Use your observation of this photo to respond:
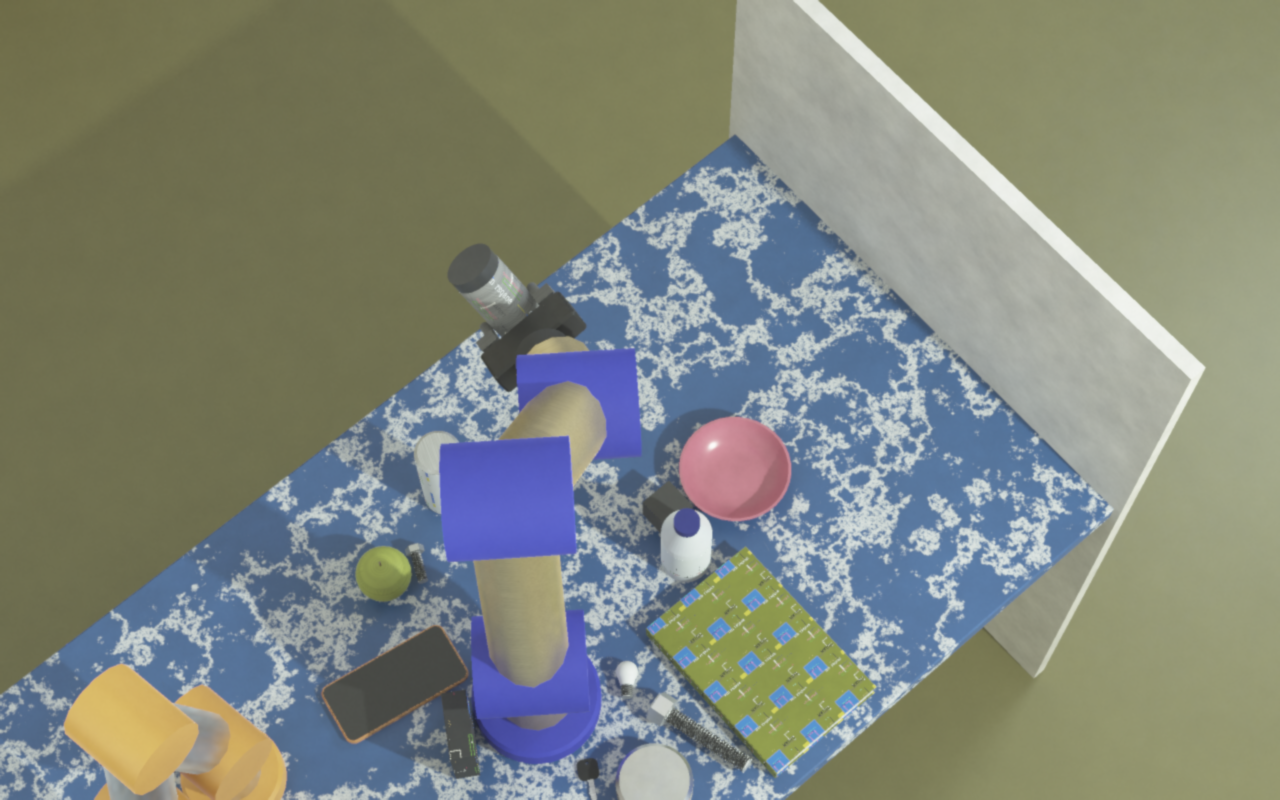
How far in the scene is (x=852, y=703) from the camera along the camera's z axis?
100.02 inches

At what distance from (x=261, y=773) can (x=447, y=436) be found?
1.381 ft

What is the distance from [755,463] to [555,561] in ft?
1.746

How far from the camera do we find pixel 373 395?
3442 mm

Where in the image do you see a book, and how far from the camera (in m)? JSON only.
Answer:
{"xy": [760, 661], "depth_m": 2.561}

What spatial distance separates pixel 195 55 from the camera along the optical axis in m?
3.682

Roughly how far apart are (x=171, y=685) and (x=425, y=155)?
1.262 meters

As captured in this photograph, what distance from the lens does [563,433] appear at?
2174mm

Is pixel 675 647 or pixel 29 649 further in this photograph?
pixel 29 649

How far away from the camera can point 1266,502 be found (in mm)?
3365

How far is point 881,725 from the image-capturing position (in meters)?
3.235

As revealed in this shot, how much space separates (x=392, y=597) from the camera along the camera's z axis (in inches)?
101.80

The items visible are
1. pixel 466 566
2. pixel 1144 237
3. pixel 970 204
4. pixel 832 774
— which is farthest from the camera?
pixel 1144 237

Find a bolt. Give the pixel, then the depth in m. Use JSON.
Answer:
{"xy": [417, 561], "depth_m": 2.620}

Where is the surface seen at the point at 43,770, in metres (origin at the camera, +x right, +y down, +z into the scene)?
(-0.662, 0.411, 2.540)

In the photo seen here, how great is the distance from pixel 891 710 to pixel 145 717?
54.31 inches

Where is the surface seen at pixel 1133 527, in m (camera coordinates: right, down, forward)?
(0.722, 0.187, 3.351)

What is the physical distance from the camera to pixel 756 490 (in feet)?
8.737

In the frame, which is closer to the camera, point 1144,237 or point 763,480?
point 763,480
